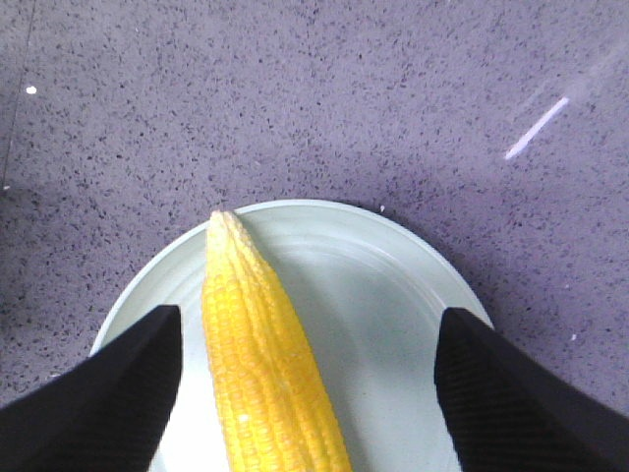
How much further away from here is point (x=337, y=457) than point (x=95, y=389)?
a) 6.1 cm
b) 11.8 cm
b)
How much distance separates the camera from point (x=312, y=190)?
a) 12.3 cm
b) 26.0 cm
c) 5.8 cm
b)
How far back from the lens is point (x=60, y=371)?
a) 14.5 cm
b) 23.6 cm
b)
